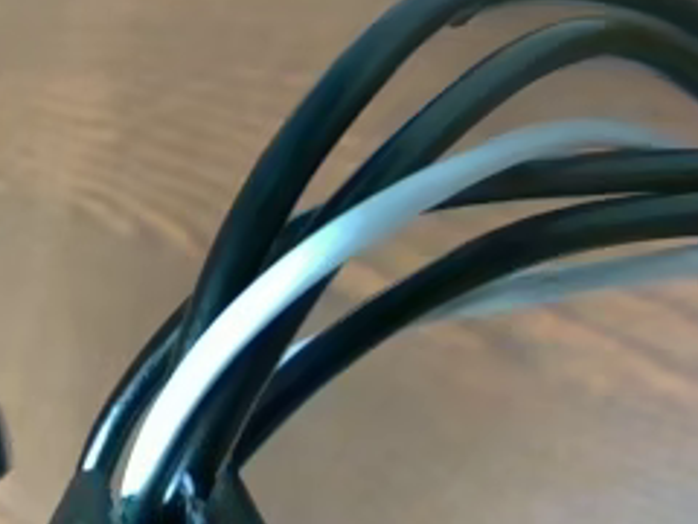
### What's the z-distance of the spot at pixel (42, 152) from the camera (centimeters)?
The depth is 58.2 centimeters.

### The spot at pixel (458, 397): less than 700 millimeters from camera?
yes

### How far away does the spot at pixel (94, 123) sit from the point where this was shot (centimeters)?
The depth is 54.1 centimeters.

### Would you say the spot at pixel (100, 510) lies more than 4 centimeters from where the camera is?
yes

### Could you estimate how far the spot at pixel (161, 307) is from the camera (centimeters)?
The camera is 47.2 centimeters from the spot at pixel (161, 307).

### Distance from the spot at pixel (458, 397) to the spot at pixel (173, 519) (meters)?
I'd say 0.273 meters.

